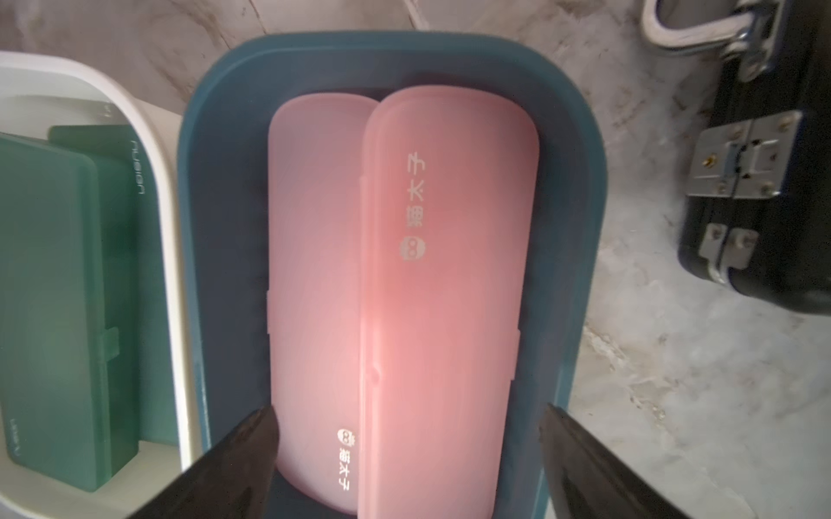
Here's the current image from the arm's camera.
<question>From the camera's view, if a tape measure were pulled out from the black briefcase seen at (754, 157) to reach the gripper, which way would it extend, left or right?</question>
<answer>Left</answer>
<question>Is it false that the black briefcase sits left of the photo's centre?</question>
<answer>Yes</answer>
